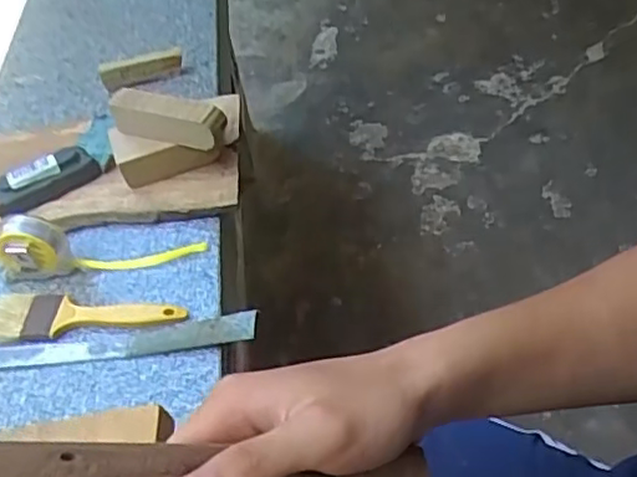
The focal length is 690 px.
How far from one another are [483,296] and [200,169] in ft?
2.51

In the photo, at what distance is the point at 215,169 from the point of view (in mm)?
716

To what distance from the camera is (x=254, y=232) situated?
149.6 centimetres

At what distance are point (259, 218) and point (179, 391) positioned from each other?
3.201 feet

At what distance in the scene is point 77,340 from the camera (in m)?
0.60

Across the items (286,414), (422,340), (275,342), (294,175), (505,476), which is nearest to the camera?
(286,414)

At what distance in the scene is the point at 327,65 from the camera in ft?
6.19

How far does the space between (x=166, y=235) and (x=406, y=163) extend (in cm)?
100.9

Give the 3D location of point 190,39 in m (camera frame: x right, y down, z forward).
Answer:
(-0.164, -0.257, 0.904)

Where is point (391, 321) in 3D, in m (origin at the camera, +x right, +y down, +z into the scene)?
(0.137, 0.155, 1.296)

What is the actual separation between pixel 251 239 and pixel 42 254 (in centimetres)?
86.5

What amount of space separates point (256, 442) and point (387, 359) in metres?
0.08

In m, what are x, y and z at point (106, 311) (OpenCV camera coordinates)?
(-0.183, 0.063, 0.612)

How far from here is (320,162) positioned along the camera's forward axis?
1652 mm

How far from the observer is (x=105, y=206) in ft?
2.31

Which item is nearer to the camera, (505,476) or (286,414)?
(286,414)

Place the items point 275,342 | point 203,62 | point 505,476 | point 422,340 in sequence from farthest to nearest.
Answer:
point 275,342, point 203,62, point 505,476, point 422,340

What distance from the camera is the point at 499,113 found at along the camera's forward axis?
1661 millimetres

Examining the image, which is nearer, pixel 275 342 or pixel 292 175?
pixel 275 342

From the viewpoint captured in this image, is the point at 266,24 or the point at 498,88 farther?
the point at 266,24

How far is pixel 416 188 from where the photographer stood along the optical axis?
1.54 m

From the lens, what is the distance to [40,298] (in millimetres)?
632

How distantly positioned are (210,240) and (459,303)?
29.68 inches
